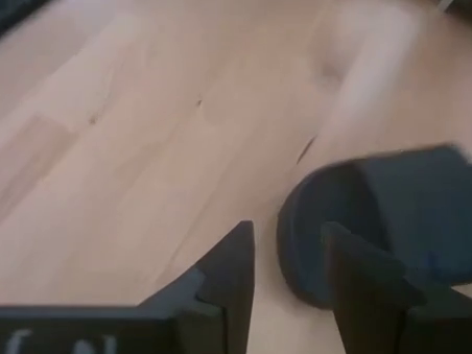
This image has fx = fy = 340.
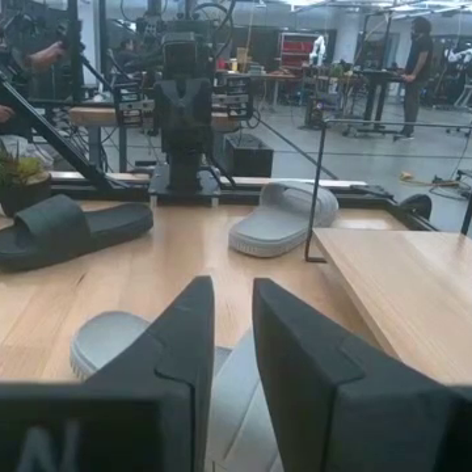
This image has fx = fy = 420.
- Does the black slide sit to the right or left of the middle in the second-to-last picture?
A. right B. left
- A
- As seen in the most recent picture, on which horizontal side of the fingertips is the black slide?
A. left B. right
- A
